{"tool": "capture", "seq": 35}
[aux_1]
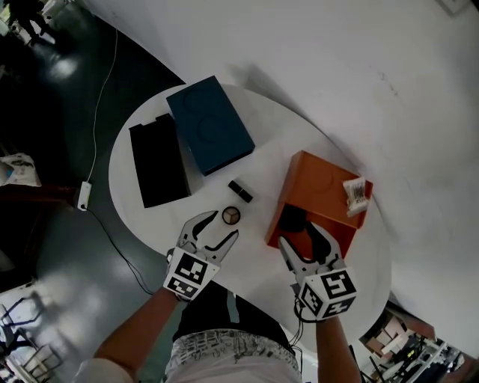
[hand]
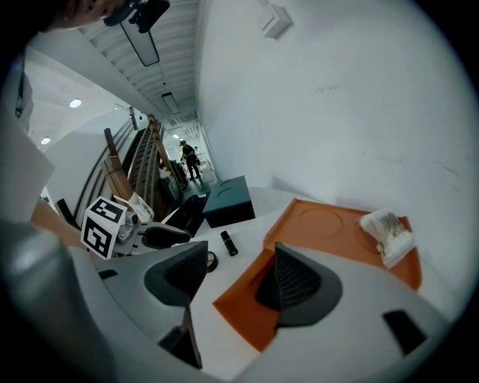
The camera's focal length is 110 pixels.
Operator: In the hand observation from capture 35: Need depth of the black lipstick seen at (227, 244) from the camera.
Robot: 0.257m
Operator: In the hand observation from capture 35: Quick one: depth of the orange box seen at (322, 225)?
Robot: 0.169m
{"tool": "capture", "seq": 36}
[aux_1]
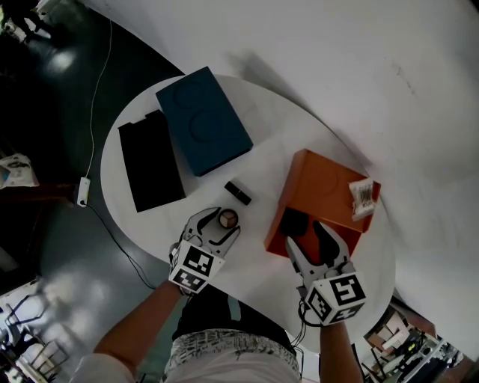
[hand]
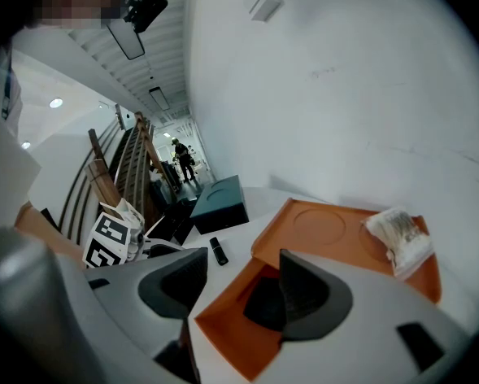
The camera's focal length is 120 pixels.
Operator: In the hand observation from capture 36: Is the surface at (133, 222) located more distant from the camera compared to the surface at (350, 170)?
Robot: Yes
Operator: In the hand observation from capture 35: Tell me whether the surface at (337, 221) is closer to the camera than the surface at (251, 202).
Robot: Yes
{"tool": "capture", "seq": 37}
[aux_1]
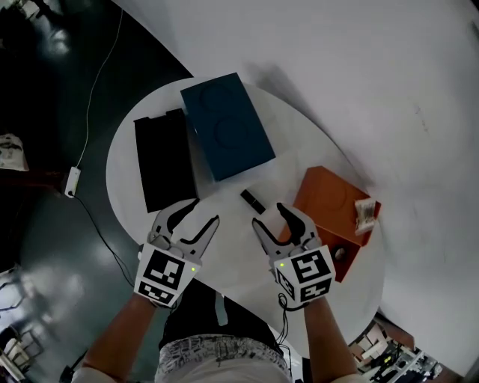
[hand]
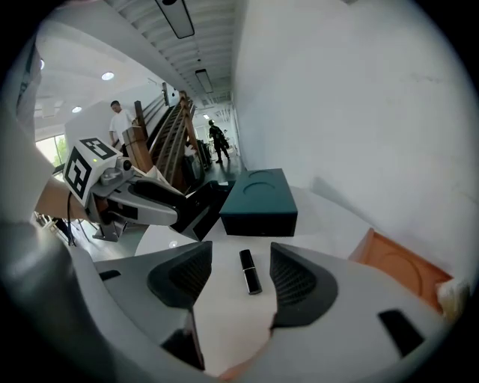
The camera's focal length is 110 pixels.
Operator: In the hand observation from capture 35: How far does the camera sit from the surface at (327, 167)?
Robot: 0.263m
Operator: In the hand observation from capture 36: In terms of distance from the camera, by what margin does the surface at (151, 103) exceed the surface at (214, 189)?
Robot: 1.979m
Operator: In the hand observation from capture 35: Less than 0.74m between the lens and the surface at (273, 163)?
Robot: Yes
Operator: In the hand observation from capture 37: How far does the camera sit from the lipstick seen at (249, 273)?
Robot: 0.152m
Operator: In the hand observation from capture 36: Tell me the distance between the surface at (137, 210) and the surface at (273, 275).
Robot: 2.033m
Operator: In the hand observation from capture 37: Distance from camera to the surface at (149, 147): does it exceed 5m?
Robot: No
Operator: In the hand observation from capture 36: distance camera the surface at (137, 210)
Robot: 1.491m
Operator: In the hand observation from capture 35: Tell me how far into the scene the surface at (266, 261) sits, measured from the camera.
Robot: 0.181m
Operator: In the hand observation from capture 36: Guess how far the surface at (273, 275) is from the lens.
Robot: 0.171m
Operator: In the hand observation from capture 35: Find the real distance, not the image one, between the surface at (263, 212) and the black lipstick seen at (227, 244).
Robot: 0.158m
